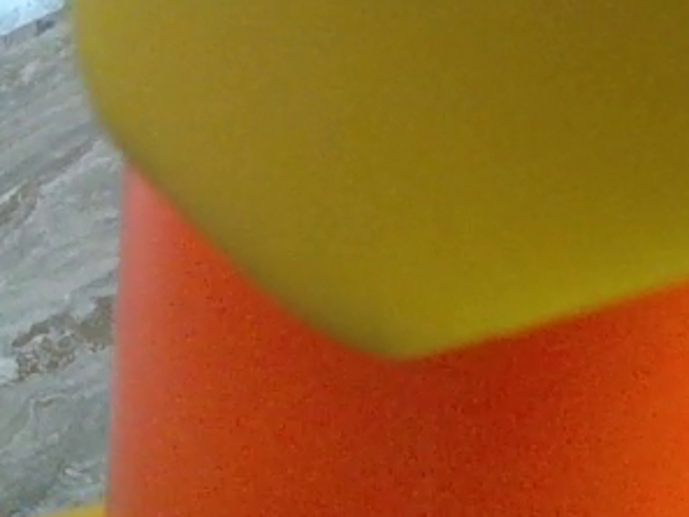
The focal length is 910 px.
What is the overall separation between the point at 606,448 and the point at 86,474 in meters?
0.299

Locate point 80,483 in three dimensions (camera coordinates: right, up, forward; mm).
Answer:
(-86, -73, 319)

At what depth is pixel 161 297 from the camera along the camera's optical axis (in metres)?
0.054

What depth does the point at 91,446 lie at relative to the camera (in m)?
0.329

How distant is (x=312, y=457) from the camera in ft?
0.161

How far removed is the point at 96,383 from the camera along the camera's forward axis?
13.72 inches

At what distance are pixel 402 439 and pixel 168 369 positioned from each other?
0.015 m

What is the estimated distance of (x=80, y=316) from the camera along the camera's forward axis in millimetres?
373

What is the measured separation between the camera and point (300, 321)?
0.048 metres

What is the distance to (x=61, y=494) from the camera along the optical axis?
0.316 metres

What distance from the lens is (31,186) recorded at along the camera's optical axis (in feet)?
1.425

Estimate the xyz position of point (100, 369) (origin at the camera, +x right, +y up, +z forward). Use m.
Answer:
(-0.088, -0.040, 0.353)

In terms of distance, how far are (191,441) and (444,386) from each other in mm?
16

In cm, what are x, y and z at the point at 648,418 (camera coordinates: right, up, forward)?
(1.5, -0.8, 4.4)

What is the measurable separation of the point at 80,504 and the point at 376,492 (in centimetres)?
28.6

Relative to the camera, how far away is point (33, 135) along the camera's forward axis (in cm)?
46.2
